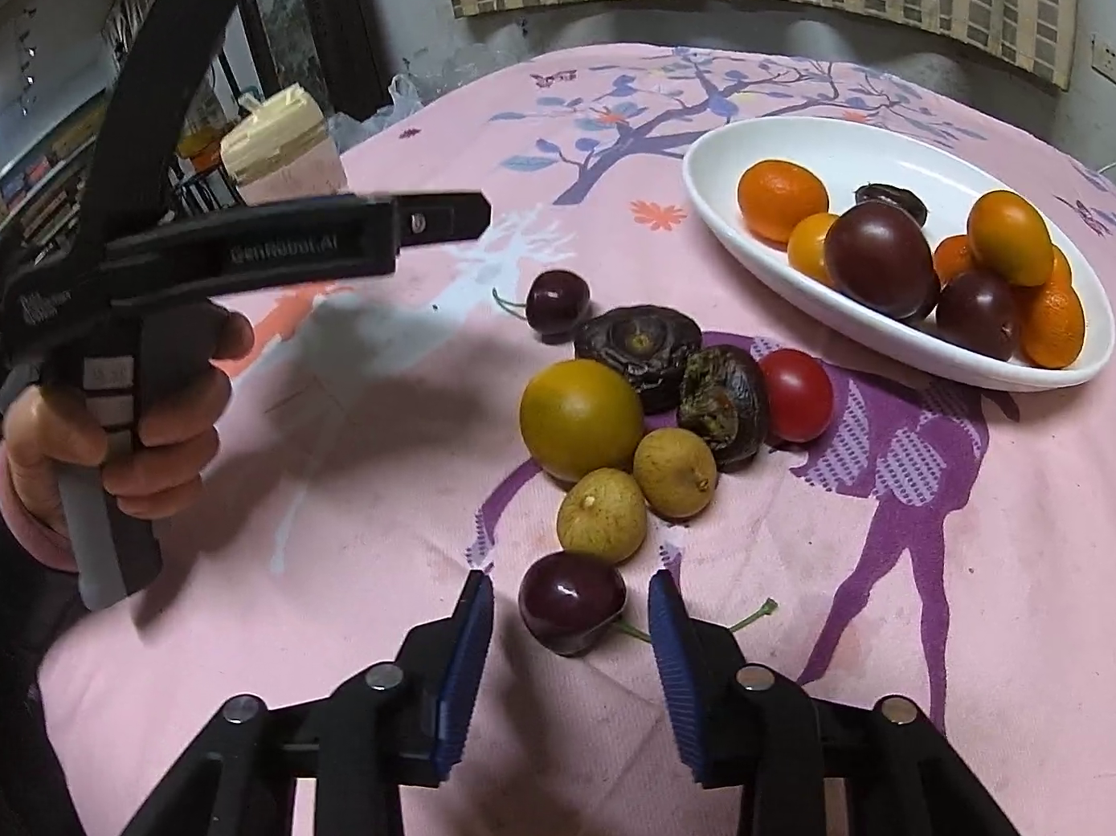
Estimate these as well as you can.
Someone told to hand over the left one of the red tomato at (795,393) and the yellow round fruit at (580,417), as seen in this photo, gives the red tomato at (795,393). Was that wrong? yes
Which object has less sideways clearance from the picture's left border, the yellow round fruit at (580,417) or the red tomato at (795,393)? the yellow round fruit
